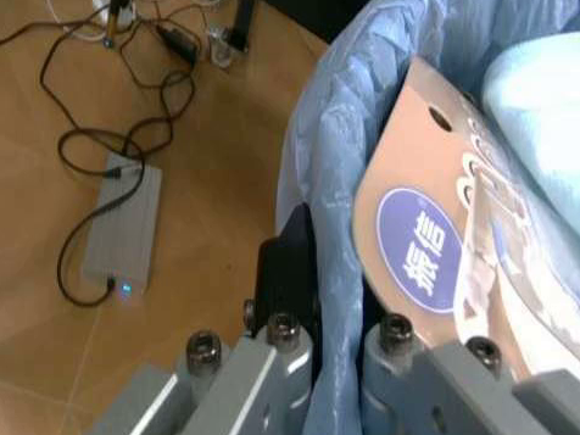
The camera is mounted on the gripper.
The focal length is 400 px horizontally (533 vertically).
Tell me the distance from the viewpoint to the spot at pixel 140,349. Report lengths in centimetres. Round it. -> Approximately 83 centimetres.
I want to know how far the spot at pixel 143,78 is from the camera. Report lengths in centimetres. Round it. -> That's 117 centimetres.
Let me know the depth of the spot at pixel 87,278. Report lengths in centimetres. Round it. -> Roughly 84 centimetres from the viewpoint.
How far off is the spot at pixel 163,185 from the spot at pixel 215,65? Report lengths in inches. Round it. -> It's about 18 inches.
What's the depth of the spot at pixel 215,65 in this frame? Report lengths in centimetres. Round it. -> Close to 134 centimetres.
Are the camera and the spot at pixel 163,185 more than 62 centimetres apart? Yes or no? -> Yes.
